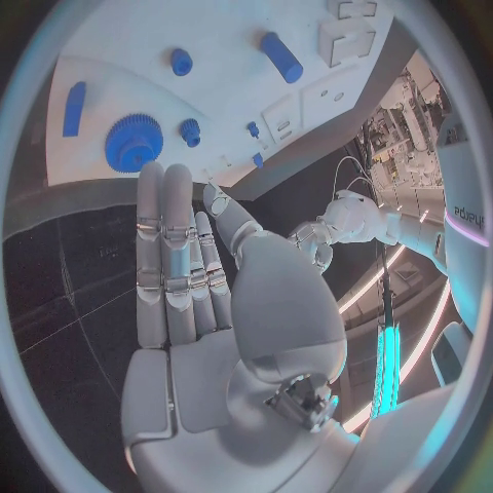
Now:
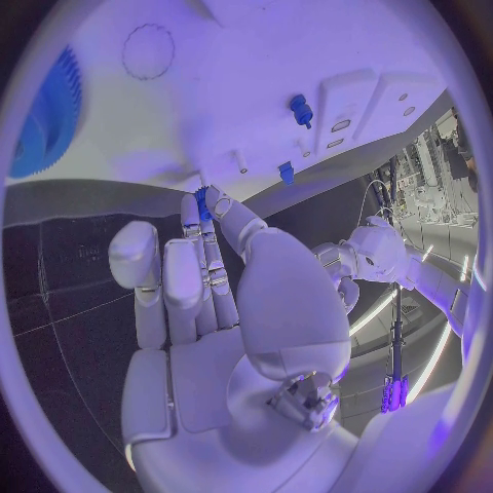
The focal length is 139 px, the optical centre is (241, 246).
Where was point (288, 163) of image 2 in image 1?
[258, 154]
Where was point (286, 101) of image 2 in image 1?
[244, 127]
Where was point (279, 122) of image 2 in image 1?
[244, 136]
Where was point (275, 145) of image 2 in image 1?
[245, 147]
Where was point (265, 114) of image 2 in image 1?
[235, 135]
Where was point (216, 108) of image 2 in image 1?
[211, 140]
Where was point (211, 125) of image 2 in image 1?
[209, 147]
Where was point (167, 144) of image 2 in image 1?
[189, 158]
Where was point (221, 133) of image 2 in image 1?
[214, 149]
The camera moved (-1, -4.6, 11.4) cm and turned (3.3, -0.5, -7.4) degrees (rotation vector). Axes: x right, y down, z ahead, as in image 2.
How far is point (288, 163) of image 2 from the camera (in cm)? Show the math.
In image 1: (258, 154)
Lens distortion: too large to triangulate
Depth: about 18.8 cm
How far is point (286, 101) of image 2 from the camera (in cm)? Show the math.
In image 1: (244, 127)
Lens distortion: too large to triangulate
Depth: about 8.3 cm
